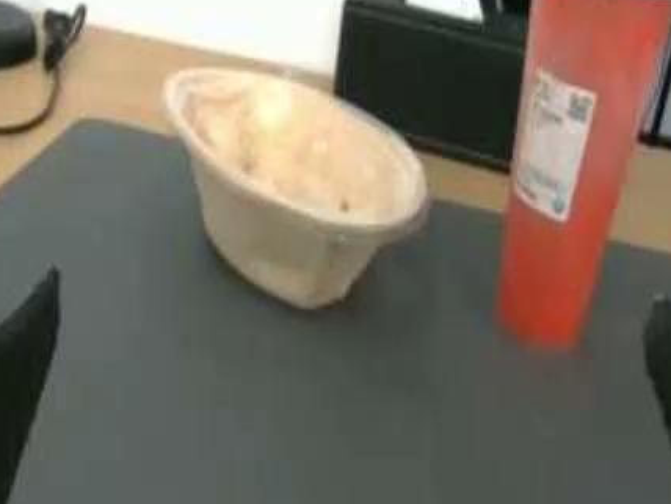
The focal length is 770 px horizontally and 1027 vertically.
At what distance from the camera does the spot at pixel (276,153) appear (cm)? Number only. 56
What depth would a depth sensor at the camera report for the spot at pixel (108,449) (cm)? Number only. 34
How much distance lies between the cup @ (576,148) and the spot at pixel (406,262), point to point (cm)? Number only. 15
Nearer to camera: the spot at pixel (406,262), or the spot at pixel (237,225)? spot at pixel (237,225)
